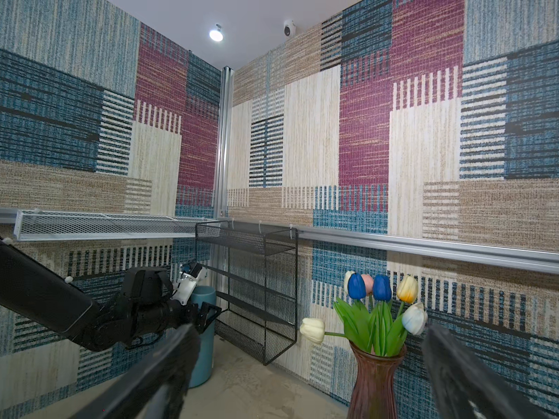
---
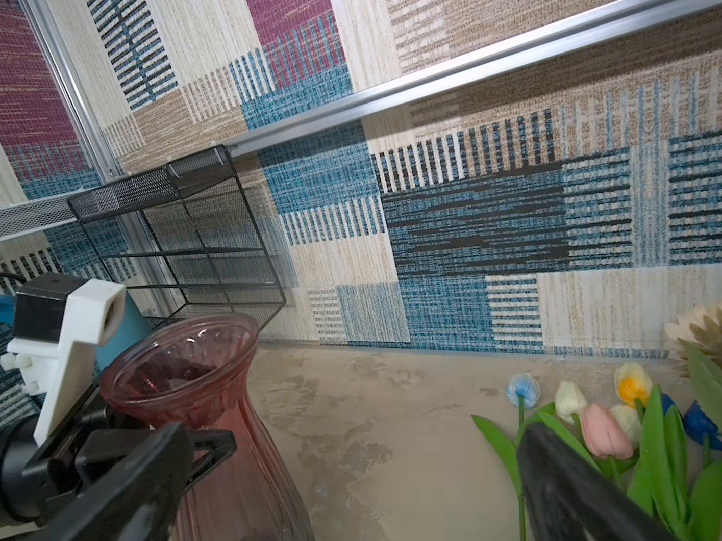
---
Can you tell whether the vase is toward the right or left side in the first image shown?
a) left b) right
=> b
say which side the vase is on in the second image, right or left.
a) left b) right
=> a
